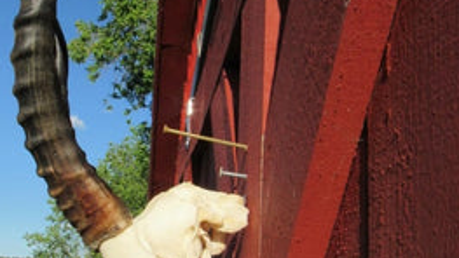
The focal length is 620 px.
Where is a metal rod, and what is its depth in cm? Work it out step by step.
Location: (205, 138)
Edges: (163, 128), (246, 147)
Size in pixels = sqrt((246 - 163)**2 + (147 - 128)**2) = 85 px
True size ~ 8.0 cm
Distance from the camera = focal length * true size / size in pixels = 620 * 8.0 / 85 = 58.4 cm
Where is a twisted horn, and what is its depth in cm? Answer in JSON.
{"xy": [49, 91], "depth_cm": 53.2}
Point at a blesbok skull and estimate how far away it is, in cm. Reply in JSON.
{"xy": [137, 241], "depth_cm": 52.5}
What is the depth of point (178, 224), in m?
0.52
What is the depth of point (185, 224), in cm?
51.5
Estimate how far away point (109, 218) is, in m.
0.54
